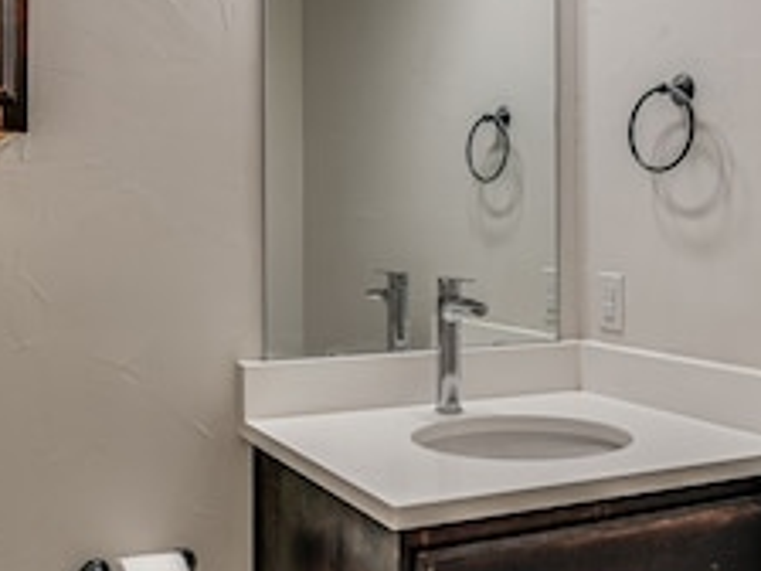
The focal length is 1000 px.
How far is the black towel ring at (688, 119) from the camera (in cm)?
183.6
